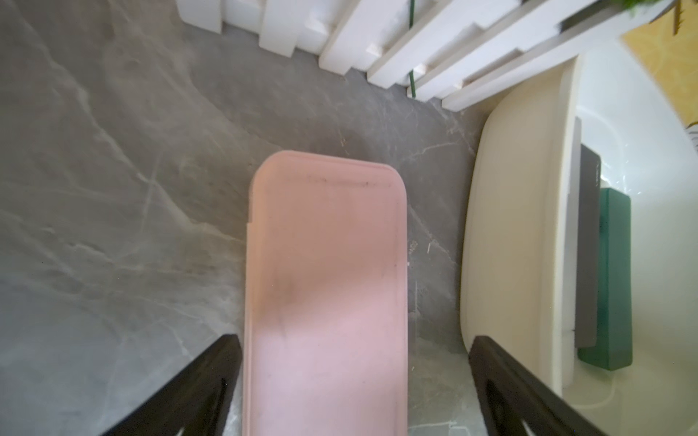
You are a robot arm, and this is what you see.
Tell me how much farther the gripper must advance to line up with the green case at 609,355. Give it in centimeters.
10.9 cm.
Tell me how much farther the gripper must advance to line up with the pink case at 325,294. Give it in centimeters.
2.9 cm.
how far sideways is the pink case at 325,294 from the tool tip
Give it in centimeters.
1.3 cm left.
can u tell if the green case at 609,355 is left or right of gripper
Right.
